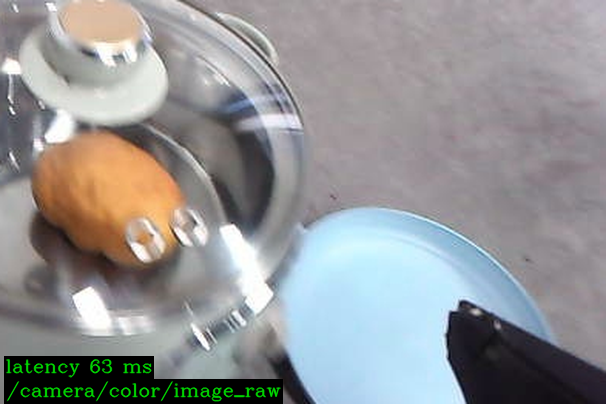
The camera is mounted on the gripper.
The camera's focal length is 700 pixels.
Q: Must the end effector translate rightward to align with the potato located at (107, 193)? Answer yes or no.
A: no
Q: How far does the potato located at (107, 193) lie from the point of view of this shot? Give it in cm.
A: 37.6 cm
